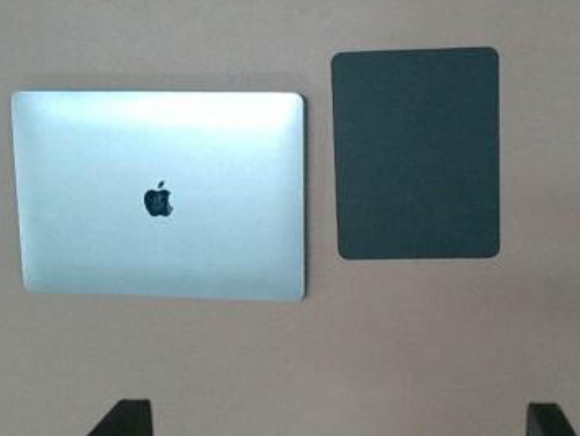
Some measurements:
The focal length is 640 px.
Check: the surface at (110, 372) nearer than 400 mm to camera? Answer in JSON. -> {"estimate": false}
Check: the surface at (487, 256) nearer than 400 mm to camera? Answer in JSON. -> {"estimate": false}
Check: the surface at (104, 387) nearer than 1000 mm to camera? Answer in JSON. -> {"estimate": true}
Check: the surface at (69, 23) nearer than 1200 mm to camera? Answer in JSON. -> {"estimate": true}
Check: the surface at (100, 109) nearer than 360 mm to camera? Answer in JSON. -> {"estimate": false}
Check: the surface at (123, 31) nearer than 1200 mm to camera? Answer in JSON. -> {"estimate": true}
